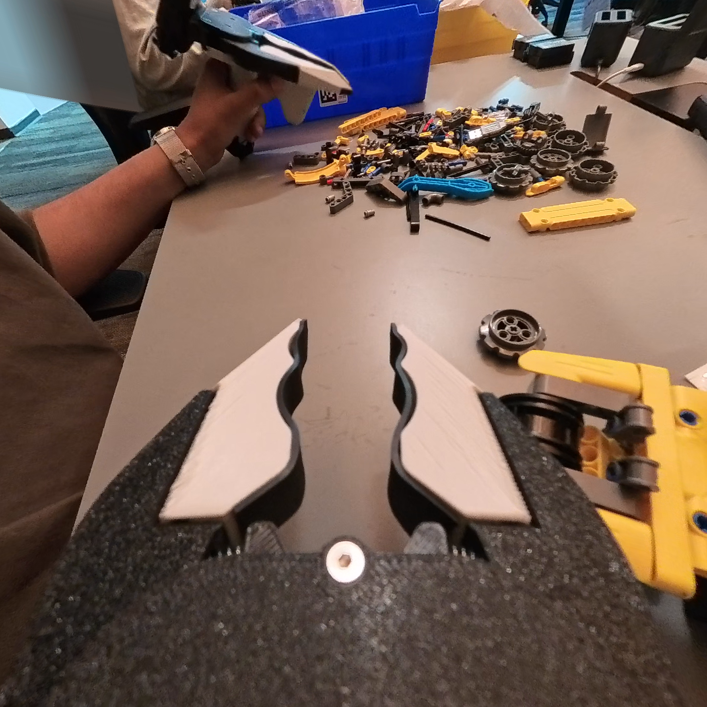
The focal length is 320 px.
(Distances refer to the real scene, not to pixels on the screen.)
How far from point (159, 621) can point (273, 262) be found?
0.910 feet

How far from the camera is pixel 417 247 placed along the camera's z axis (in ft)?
0.937

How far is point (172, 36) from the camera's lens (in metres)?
0.319

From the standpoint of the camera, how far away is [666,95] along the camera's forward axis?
1.369 ft

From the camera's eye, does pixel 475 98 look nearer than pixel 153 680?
No

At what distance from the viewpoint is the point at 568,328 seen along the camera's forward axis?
0.219 metres

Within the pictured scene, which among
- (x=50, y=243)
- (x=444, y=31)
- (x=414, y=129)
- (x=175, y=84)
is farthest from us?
(x=175, y=84)

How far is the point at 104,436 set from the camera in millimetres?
201

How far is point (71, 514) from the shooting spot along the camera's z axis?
0.180 m

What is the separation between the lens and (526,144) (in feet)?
1.129

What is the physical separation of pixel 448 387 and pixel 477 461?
1.04 inches

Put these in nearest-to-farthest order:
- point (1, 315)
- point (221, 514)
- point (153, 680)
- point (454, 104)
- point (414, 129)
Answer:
1. point (153, 680)
2. point (221, 514)
3. point (1, 315)
4. point (414, 129)
5. point (454, 104)

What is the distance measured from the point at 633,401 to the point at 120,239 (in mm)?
456

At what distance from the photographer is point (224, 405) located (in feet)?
0.289

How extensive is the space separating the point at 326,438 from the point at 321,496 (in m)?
0.032

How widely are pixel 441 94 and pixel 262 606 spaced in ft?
2.105

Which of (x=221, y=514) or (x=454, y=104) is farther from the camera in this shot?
(x=454, y=104)

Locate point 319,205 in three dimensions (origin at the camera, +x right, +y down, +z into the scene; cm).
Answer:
(-3.5, -15.5, 34.1)

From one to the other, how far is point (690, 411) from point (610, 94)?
0.582 metres

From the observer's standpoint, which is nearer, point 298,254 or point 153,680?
point 153,680

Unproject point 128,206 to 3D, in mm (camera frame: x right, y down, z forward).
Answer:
(-246, -160, 354)

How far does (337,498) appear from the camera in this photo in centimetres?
16.8

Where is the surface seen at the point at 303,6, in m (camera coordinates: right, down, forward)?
(-0.078, -0.544, 0.512)
